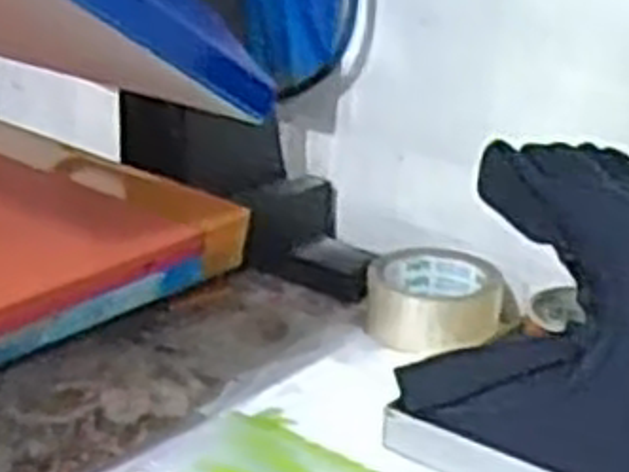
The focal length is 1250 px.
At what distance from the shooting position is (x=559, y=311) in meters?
0.91

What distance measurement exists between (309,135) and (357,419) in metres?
0.30

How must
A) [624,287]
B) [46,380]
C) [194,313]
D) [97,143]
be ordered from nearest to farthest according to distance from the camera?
[624,287] → [46,380] → [194,313] → [97,143]

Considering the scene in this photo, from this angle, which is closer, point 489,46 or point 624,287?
point 624,287

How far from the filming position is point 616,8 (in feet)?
2.81

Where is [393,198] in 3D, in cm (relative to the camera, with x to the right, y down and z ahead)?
(6.3, -3.1, 100.7)

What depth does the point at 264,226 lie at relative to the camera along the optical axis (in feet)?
3.39

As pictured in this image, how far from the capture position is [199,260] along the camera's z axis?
0.77m

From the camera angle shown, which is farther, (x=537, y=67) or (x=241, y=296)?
(x=241, y=296)

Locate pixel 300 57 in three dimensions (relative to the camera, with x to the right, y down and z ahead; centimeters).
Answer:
(-1.1, -13.9, 97.0)

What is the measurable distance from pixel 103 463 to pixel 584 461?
0.29 metres

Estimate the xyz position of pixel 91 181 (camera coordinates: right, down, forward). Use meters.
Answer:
(-0.178, -0.044, 0.987)

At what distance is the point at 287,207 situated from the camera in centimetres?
103.5

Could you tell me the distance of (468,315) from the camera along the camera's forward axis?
3.061 feet

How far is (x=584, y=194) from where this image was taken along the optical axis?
0.77 metres

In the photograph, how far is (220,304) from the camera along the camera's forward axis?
1.01 m

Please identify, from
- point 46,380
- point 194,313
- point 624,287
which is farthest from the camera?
point 194,313

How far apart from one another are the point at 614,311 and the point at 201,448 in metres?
0.27

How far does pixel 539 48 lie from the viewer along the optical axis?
35.34 inches

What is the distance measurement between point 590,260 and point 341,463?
0.20 metres

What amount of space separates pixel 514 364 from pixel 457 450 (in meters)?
0.07

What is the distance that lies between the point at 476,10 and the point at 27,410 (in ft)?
1.41

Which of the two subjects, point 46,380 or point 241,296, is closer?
point 46,380
